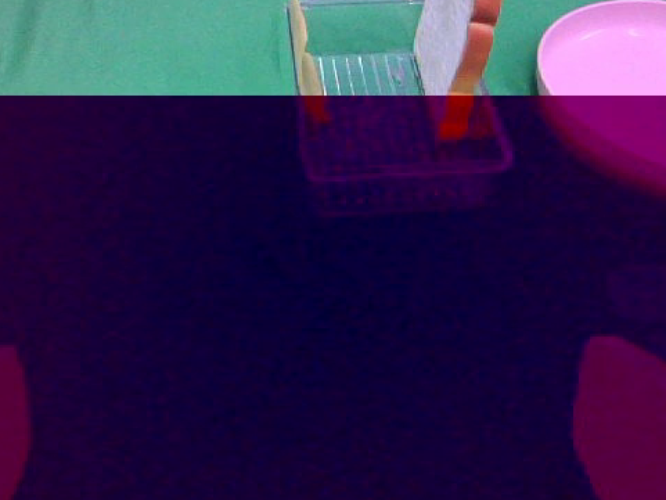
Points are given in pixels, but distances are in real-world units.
I'm wondering how far the point at (287, 345) is from the point at (207, 279). 6.8 cm
Depth-wise, which is further back, the point at (287, 345) or the point at (6, 130)? The point at (6, 130)
How far does the camera sit from the point at (434, 252)? 44.7 cm
Judging from the image, how far is the point at (218, 65) from the point at (506, 334)? 31.0 cm
Say which is nearer to the lens: the point at (218, 65) or the point at (585, 382). The point at (585, 382)
Let me know the depth of the point at (506, 334). 41.4 cm
